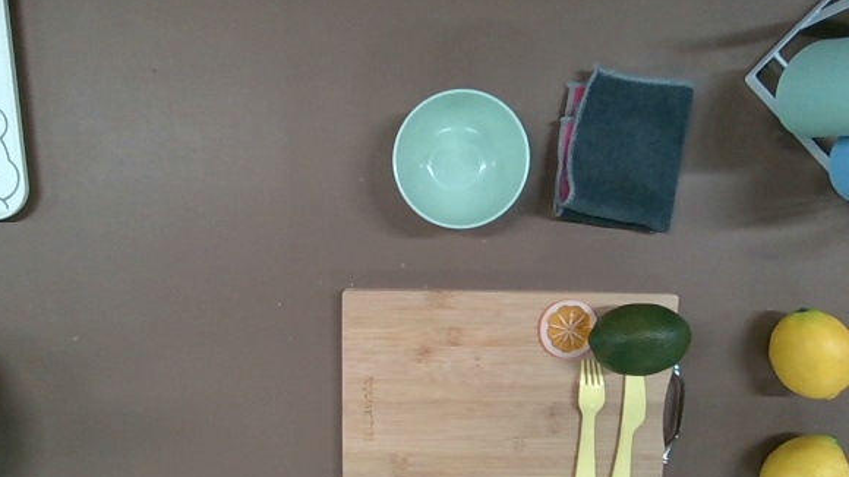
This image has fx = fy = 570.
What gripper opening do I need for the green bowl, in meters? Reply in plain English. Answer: Best guess: 0.12 m.
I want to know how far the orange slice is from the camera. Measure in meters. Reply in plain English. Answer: Its depth is about 0.55 m.
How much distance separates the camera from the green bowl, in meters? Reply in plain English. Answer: About 0.53 m.
